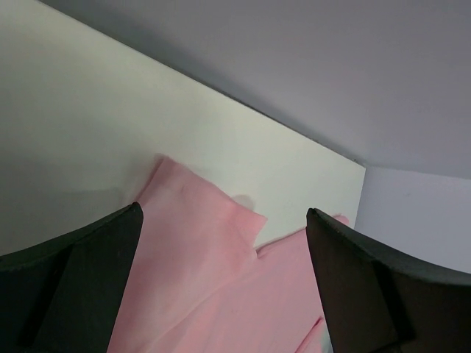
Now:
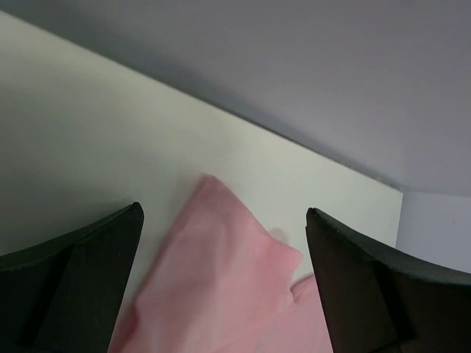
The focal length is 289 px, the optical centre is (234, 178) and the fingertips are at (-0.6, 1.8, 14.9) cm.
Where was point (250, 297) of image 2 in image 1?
[215, 257]
